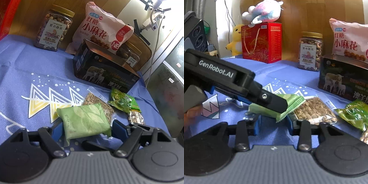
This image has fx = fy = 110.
Judging from the image, how far is the blue tablecloth at x=9, y=77 from the point at x=69, y=76 in cm? Answer: Roughly 15.0 cm in a straight line.
Which one's nearer, the light green leaf-print snack packet at x=84, y=120 or the dark cabinet at x=172, y=92? Answer: The light green leaf-print snack packet.
How much farther from the camera is the point at x=84, y=50 than the blue tablecloth at x=9, y=77 in cm? Answer: The point at x=84, y=50 is 12.7 cm farther back.
How far off is the point at x=170, y=37 from whoever took this picture in cm? Answer: I'd say 50.8 cm.
Please identify which of the point at x=138, y=17 and the point at x=69, y=76 is nearest the camera. Answer: The closer one is the point at x=69, y=76.
Distance between the dark cabinet at x=172, y=92 and the light green leaf-print snack packet at x=84, y=120 please
In cm, please. Answer: 62.5 cm or so.
Along the camera's viewing axis, how much farther is the point at x=128, y=86 than the point at x=122, y=69 in cm? Answer: 5.4 cm behind.
What is the Euclidean distance between the point at x=138, y=17 and the point at x=84, y=50 in cm? Answer: Around 39.4 cm.
